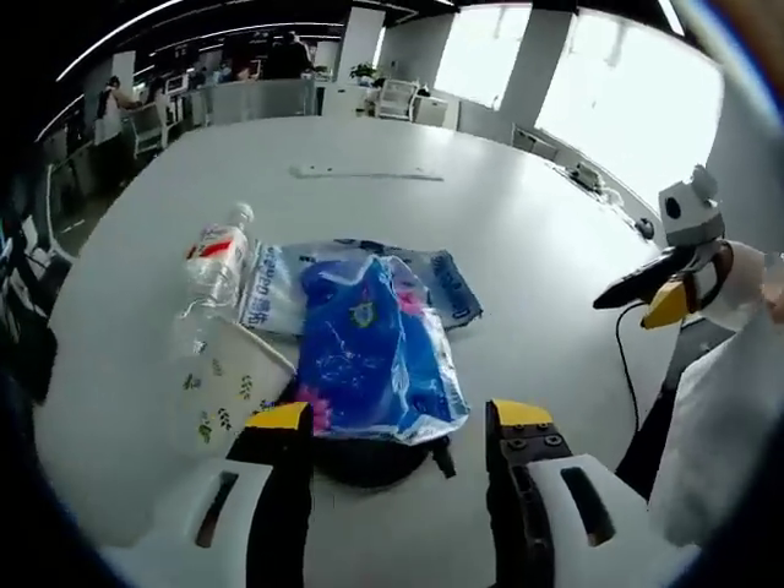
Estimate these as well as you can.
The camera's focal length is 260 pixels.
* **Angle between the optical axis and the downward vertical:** 43°
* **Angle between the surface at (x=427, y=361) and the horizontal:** 10°
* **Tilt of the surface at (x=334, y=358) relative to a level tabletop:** 18°
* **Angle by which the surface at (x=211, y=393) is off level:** 21°
